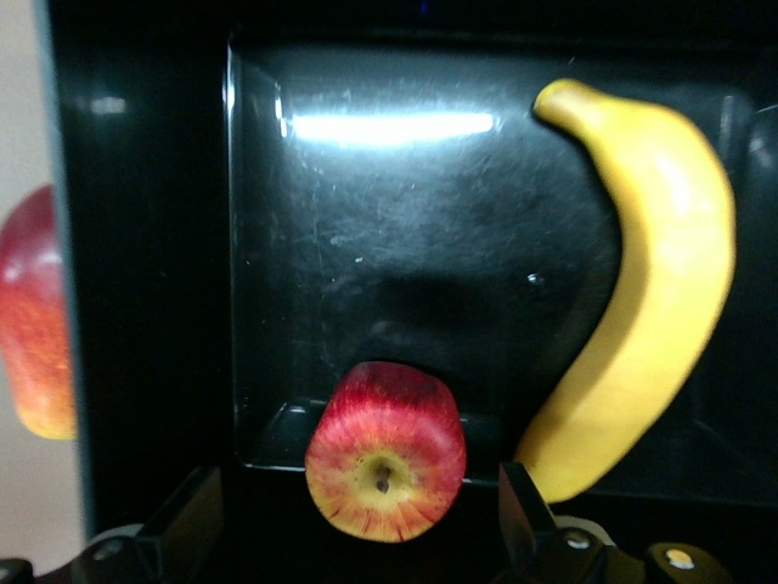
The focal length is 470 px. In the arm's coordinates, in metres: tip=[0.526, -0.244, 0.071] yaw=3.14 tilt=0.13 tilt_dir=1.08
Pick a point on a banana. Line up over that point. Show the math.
Banana: at (657, 280)
Going straight down, the gripper lands at: (369, 447)
Gap right in the picture ≈ 0.117 m
Gap up in the picture ≈ 0.059 m
Picture right, in the arm's axes = (cos(yaw), sin(yaw)) = (cos(3.14), sin(3.14)) = (-1.000, 0.002)
Picture up, in the arm's axes = (-sin(yaw), cos(yaw)) = (-0.002, -1.000)
Move = gap right · picture right + gap up · picture up = 0.117 · (-1.000, 0.002) + 0.059 · (-0.002, -1.000) = (-0.117, -0.059) m
New position = tip + move = (0.526, -0.244) + (-0.117, -0.059) = (0.409, -0.303) m
Length of the move = √((-0.117)² + (-0.059)²) = 0.131 m
Lined up to begin with (within 0.02 m)? 0.131 ≥ 0.02, so no
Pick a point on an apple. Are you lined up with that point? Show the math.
Apple: at (384, 451)
Going straight down, the gripper lands at: (369, 447)
Gap right in the picture ≈ 0.006 m
Gap up in the picture ≈ -0.002 m
Picture right, in the arm's axes = (cos(yaw), sin(yaw)) = (cos(3.14), sin(3.14)) = (-1.000, 0.002)
Picture up, in the arm's axes = (-sin(yaw), cos(yaw)) = (-0.002, -1.000)
Move = gap right · picture right + gap up · picture up = 0.006 · (-1.000, 0.002) + (-0.002) · (-0.002, -1.000) = (-0.006, 0.002) m
New position = tip + move = (0.526, -0.244) + (-0.006, 0.002) = (0.520, -0.242) m
Length of the move = √((-0.006)² + 0.002²) = 0.006 m
Lined up (within 0.02 m)? 0.006 < 0.02, so yes
